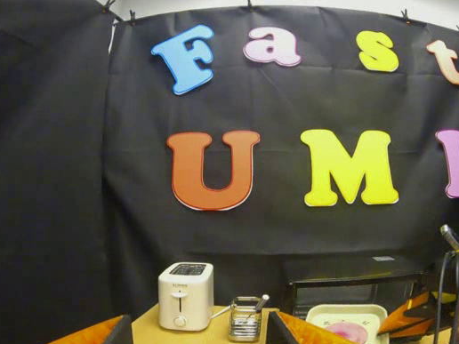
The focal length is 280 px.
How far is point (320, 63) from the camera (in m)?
0.91
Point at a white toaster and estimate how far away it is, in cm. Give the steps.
Position in the image: (185, 278)
Edge pixels: (158, 296), (213, 296)
Span in pixels = 213 - 158 = 55 px
Physical span: about 12.4 cm
Depth = focal length * physical span / span in pixels = 280 * 12.4 / 55 = 63.1 cm
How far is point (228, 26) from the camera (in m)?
0.99
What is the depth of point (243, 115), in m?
0.96
